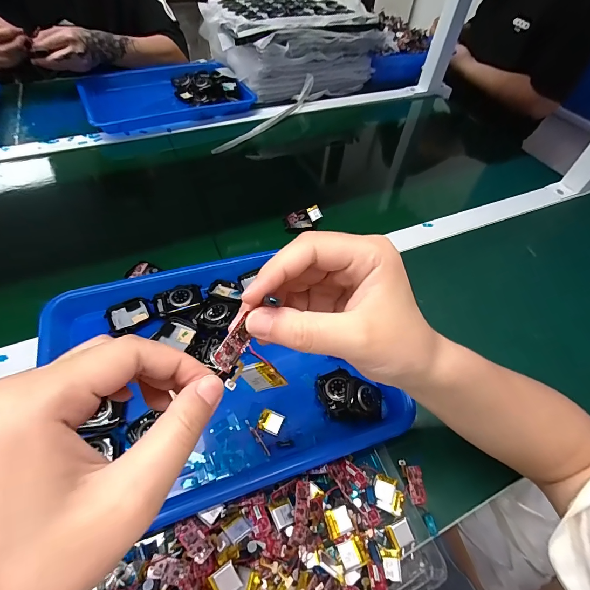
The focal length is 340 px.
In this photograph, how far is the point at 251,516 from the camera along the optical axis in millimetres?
271

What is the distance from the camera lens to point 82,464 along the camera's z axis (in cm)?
11.1

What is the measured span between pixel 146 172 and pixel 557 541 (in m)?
1.095

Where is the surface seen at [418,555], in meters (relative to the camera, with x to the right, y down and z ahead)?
(0.102, 0.215, 0.278)

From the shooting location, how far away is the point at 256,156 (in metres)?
0.833

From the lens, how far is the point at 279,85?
73.9 cm

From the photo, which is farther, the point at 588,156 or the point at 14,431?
the point at 588,156

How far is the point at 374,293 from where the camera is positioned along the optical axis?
17.1 centimetres

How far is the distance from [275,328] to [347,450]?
204mm

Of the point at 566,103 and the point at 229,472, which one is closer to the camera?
the point at 229,472

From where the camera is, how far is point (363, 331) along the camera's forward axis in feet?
0.532

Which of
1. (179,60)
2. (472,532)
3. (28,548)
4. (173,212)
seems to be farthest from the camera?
(173,212)

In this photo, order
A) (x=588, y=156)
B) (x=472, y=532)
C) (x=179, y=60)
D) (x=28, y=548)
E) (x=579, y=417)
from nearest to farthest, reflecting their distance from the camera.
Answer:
(x=28, y=548) → (x=579, y=417) → (x=588, y=156) → (x=472, y=532) → (x=179, y=60)

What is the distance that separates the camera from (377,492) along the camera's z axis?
28.9cm

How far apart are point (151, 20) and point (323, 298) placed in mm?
986

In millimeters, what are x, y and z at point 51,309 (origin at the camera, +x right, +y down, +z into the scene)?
(-250, 15, 346)

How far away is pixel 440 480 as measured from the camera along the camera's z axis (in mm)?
320

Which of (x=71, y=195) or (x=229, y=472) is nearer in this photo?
(x=229, y=472)

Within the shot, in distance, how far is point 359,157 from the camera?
69.16 inches

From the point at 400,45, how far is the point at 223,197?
0.623 metres

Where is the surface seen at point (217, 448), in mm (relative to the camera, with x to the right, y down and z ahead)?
(-70, 138, 303)

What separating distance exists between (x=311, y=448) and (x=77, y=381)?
23.9 cm

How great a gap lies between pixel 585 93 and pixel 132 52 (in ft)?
3.645
